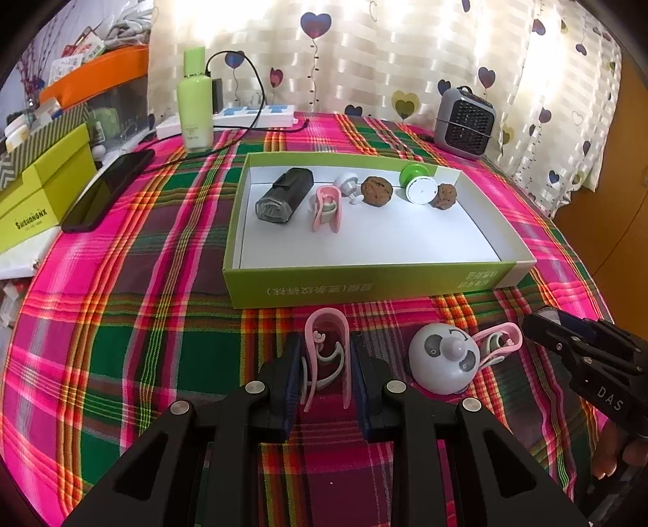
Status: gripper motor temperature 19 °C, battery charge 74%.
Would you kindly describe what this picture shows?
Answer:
Black gripper jaws reach over a colorful plaid tablecloth holding a shallow green-edged box of small items, with pink looped objects, a phone, a green bottle and other things around it, in front of a heart-patterned curtain.
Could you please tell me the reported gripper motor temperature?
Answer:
The gripper motor temperature is reported as 19 °C.
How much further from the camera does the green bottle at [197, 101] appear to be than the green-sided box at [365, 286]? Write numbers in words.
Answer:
Nine centimetres.
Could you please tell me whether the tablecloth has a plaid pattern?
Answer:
Yes, it does.
